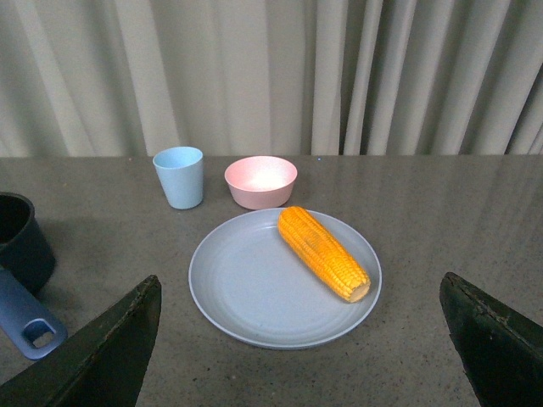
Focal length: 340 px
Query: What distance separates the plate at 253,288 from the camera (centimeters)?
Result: In this image, the depth of the plate at 253,288 is roughly 40.5 centimeters.
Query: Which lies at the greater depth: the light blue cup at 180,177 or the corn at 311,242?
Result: Comparing how far the light blue cup at 180,177 and the corn at 311,242 are from the camera, the farther is the light blue cup.
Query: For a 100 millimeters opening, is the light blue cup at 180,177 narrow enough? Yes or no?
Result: Yes.
